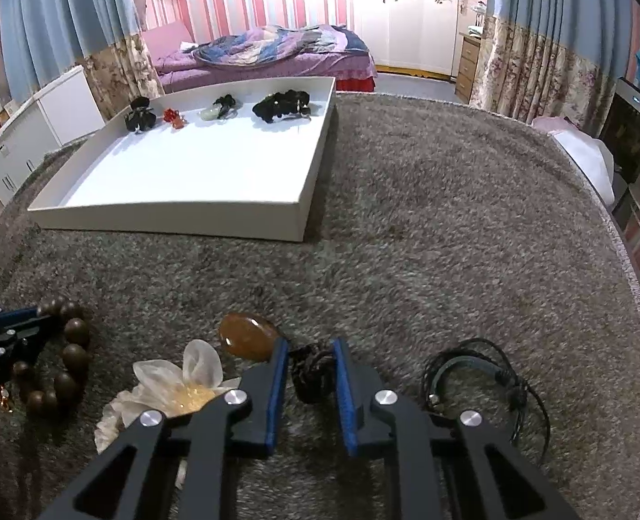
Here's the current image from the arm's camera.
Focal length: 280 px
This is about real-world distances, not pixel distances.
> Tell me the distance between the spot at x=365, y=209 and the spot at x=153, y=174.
212 mm
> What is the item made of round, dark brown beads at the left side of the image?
A beaded bracelet
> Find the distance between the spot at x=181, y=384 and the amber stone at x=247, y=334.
41 mm
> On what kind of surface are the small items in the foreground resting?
A grey, carpet-like surface
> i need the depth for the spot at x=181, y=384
103 mm
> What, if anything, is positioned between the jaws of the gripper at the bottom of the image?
A small dark object is between the tips of the jaws.
